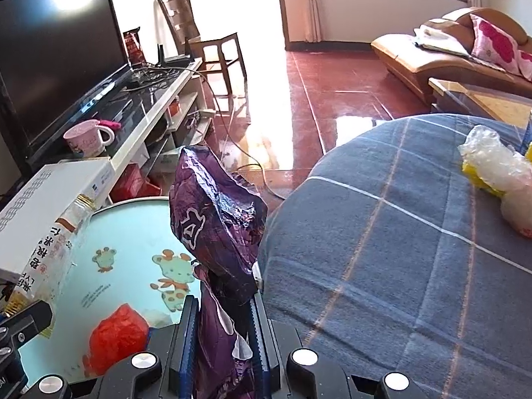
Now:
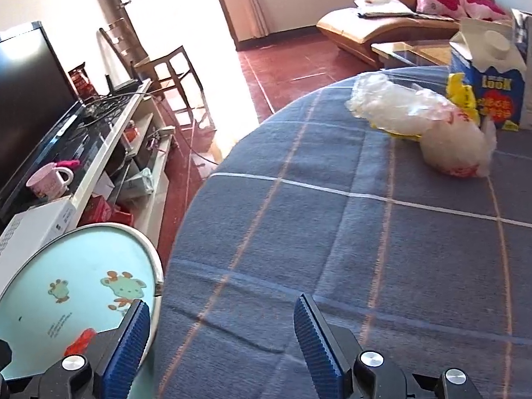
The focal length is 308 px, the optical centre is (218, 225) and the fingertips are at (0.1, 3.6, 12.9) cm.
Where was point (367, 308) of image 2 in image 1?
[457, 337]
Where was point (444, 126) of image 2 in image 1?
[530, 191]
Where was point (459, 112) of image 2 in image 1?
out of view
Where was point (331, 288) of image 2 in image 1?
[430, 314]
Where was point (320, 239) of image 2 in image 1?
[420, 267]
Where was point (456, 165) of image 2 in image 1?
[527, 226]
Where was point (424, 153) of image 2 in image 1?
[503, 208]
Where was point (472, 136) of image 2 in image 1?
out of view
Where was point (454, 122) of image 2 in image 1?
out of view
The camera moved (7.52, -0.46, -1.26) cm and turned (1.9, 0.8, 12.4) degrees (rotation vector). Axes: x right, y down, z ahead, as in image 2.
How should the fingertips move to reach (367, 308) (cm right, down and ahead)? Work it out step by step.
In image 1: (457, 337)
Lens distortion: too large to triangulate
Estimated depth ≈ 15.0 cm
Right of the camera ≈ 8.2 cm
Down from the camera ≈ 4.5 cm
From the fingertips = (right, down, depth) − fingertips = (8.2, 4.5, 15.0) − (0.1, 3.6, 12.9) = (8.1, 0.9, 2.1) cm
Is that point where the fingertips would close? no
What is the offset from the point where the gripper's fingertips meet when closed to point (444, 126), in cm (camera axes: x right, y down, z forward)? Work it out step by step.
In image 1: (530, 191)
Lens distortion: too large to triangulate
Estimated depth ≈ 16.3 cm
Right of the camera ≈ 15.9 cm
Down from the camera ≈ -6.9 cm
From the fingertips = (right, down, depth) − fingertips = (15.9, -6.9, 16.3) − (0.1, 3.6, 12.9) = (15.8, -10.5, 3.4) cm
Is that point where the fingertips would close? no
